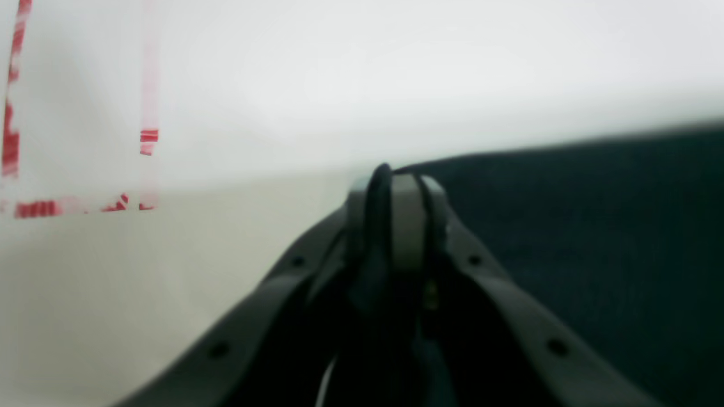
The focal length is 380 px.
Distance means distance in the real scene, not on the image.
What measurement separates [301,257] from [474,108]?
0.505 ft

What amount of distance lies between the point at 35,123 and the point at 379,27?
214 millimetres

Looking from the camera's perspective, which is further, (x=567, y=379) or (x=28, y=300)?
(x=28, y=300)

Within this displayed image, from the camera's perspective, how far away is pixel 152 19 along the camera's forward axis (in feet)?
0.815

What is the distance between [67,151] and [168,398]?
0.238 meters

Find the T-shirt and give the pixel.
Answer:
(635,248)

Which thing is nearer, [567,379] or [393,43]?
[567,379]

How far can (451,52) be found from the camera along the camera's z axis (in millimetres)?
216

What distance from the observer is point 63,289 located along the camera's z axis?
217 millimetres

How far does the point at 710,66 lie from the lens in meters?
0.190

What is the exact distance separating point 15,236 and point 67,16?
5.56 inches

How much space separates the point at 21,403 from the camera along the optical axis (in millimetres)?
207

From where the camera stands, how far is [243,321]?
0.228 ft

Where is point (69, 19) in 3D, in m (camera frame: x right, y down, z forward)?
(-0.183, -0.115, 0.258)

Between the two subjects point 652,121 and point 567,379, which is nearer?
point 567,379

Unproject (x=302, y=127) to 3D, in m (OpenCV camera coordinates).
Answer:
(-0.033, -0.042, 0.219)

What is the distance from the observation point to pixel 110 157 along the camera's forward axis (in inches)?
9.10

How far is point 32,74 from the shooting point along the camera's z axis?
0.827ft
